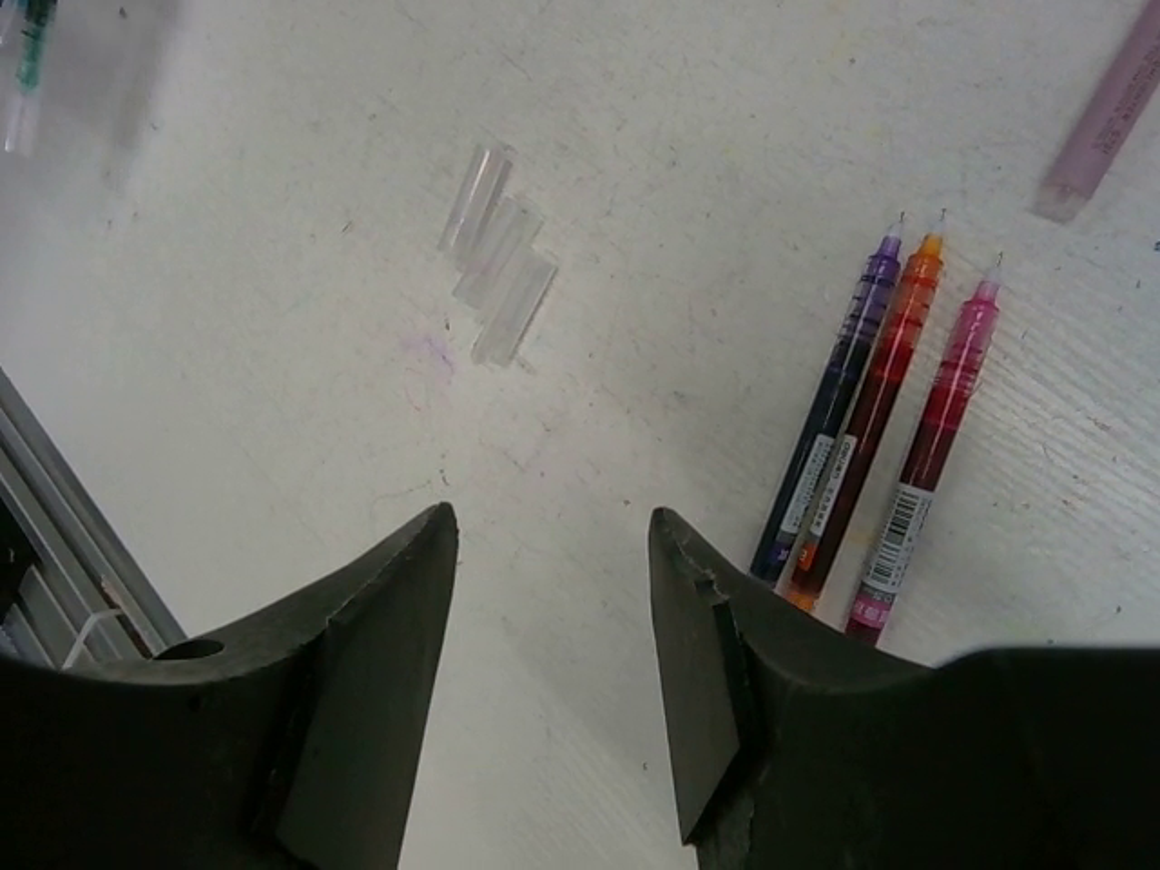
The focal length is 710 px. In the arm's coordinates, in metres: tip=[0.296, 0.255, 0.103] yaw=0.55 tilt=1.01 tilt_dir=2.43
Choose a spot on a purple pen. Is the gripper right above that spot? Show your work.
Purple pen: pixel (1117, 104)
Going straight down, the gripper lands at: (680, 511)
Error right in the picture: about 0.117 m
Error up in the picture: about 0.102 m
Picture right, in the arm's axes = (cos(yaw), sin(yaw)) = (cos(0.55), sin(0.55)) = (0.853, 0.523)
Picture up, in the arm's axes = (-sin(yaw), cos(yaw)) = (-0.523, 0.853)
Move = error right * picture right + error up * picture up = 0.117 * (0.853, 0.523) + 0.102 * (-0.523, 0.853) = (0.046, 0.148) m
New position = tip + move = (0.296, 0.255) + (0.046, 0.148) = (0.342, 0.403) m
Distance to move = sqrt(0.046^2 + 0.148^2) = 0.155 m
Lined up (within 0.02 m)? 0.155 >= 0.02, so no
